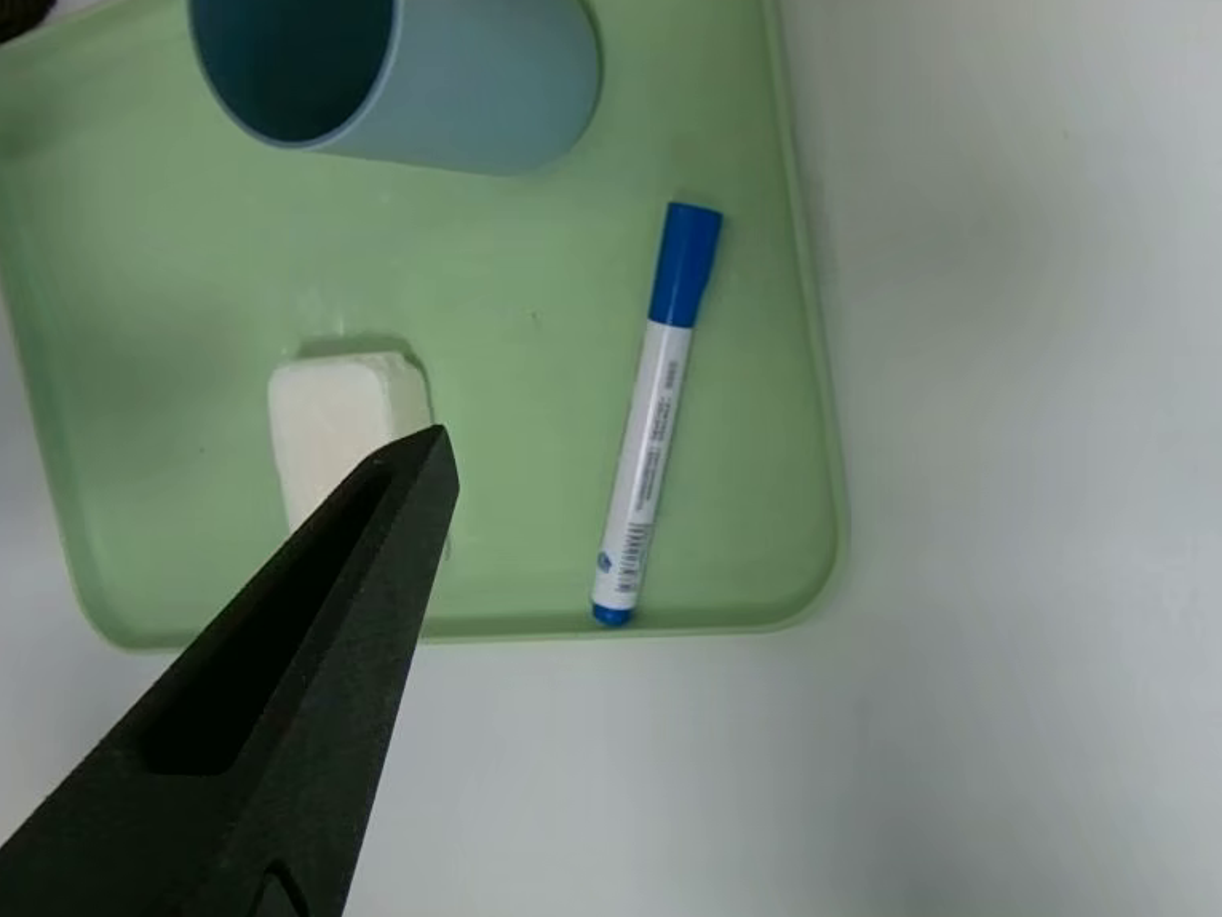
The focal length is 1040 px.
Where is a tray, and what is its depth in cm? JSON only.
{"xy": [213, 254], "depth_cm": 42.4}
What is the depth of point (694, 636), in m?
0.359
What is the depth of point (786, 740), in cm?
36.0
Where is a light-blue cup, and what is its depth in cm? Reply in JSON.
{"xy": [398, 47], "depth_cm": 24.7}
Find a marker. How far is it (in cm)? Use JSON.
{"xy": [689, 222], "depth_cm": 32.4}
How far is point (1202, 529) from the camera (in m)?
0.296
